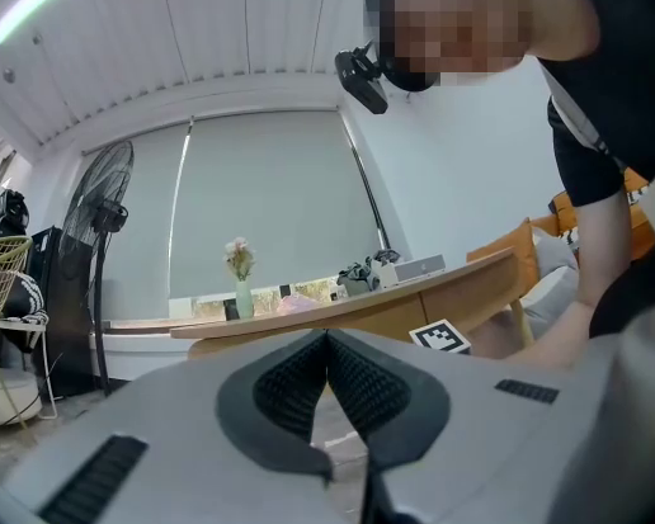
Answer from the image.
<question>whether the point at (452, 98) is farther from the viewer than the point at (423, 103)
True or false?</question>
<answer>False.</answer>
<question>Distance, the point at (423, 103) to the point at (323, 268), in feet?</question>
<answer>Approximately 7.8 ft.</answer>
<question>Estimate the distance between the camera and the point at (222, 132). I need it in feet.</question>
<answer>Approximately 4.9 ft.</answer>
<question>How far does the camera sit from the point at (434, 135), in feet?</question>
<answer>Approximately 5.9 ft.</answer>
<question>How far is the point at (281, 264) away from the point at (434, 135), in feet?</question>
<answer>Approximately 7.3 ft.</answer>
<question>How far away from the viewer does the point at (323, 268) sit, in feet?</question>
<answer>Approximately 4.6 ft.</answer>
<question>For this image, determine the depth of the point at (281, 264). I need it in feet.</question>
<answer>Approximately 4.4 ft.</answer>
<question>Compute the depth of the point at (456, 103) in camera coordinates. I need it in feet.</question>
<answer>Approximately 4.5 ft.</answer>
